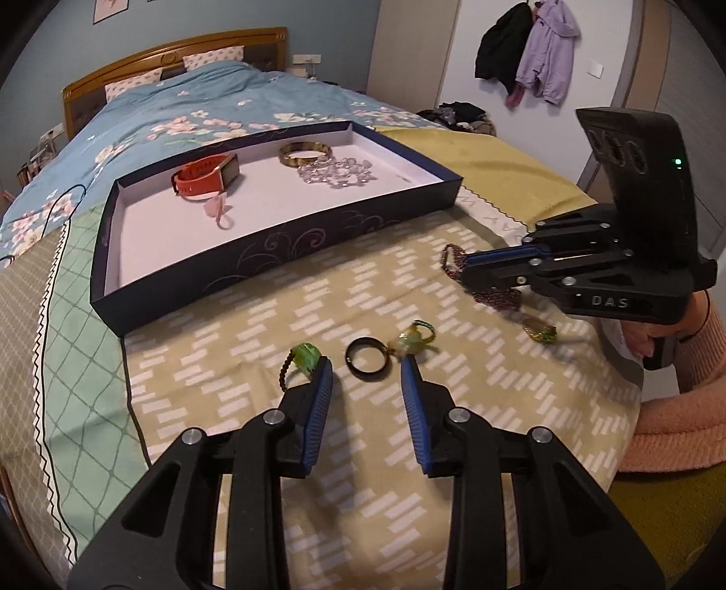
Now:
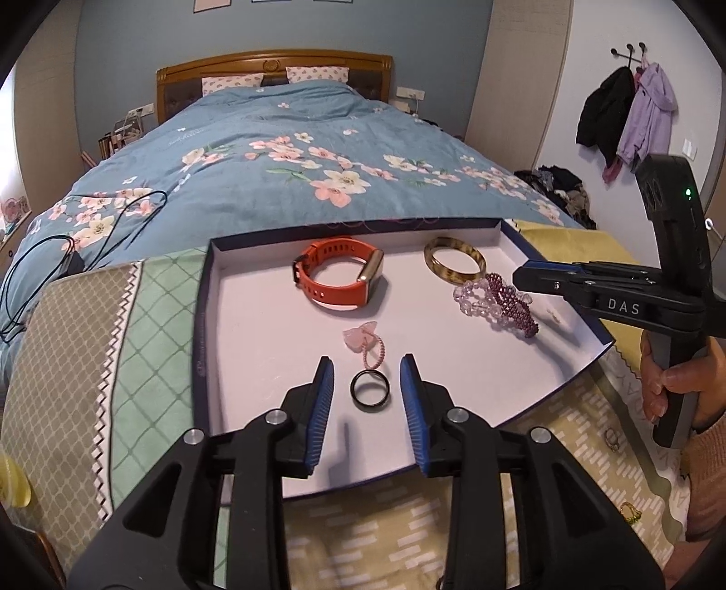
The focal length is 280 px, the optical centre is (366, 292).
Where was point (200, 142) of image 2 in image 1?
[109, 140]
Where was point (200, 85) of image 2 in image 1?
[104, 93]
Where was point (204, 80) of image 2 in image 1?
[107, 87]
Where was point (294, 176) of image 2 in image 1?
[187, 142]
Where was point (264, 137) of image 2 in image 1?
[164, 121]
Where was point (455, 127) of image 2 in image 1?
[355, 84]
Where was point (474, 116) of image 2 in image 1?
[373, 70]
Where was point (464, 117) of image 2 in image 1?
[363, 73]
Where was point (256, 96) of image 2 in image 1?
[156, 91]
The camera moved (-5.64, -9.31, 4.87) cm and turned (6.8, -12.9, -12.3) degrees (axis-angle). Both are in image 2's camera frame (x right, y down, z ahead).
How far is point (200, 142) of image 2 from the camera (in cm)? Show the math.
Same point in image 1: (109, 140)
Lens distortion: too large to triangulate
Depth by eye ≈ 64.1 cm
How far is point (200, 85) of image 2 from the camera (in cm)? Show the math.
Same point in image 1: (104, 93)
Lens distortion: too large to triangulate
Depth by eye ≈ 128.8 cm
